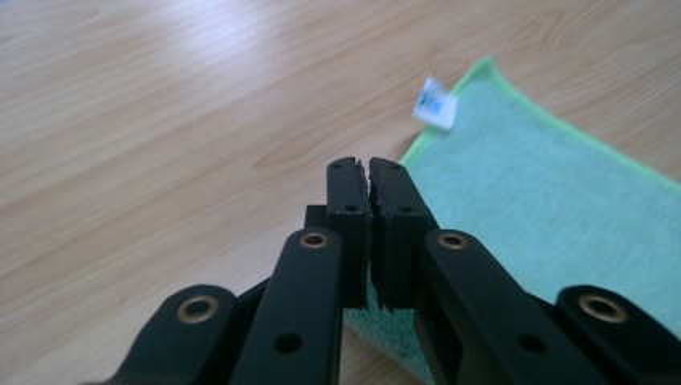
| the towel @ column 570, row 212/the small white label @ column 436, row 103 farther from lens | The small white label |
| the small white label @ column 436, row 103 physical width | 2.2 cm |
